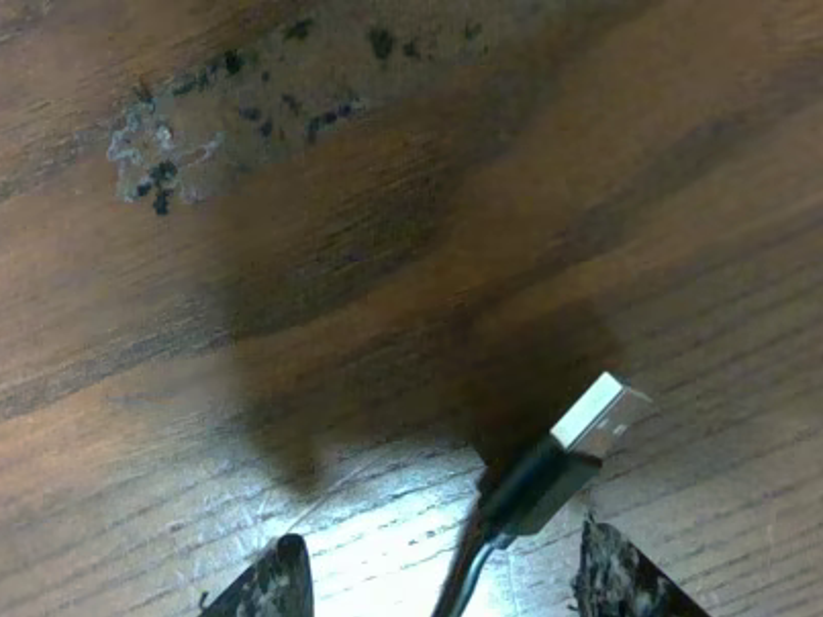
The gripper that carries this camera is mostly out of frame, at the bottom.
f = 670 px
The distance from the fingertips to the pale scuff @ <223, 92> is 8.1 centimetres.
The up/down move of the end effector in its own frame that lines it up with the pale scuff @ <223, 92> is 6.7 centimetres up.
